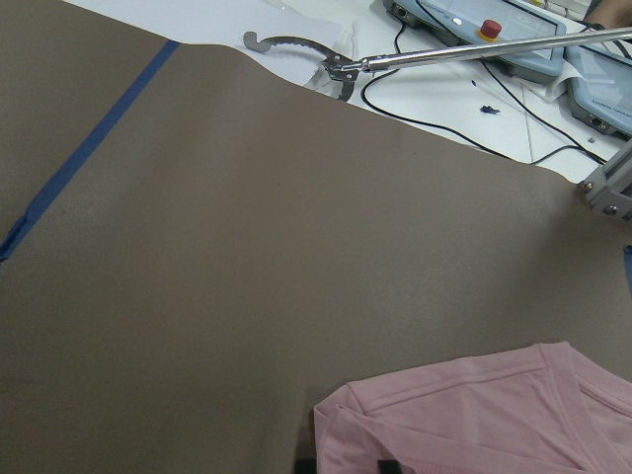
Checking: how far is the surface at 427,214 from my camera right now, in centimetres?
33.5 centimetres
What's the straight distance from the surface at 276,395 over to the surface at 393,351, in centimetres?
7.2 centimetres
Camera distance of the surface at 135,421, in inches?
8.2 inches
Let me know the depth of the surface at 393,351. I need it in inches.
10.3 inches
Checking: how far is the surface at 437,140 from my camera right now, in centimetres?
39.2 centimetres
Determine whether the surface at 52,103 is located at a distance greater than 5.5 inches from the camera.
yes
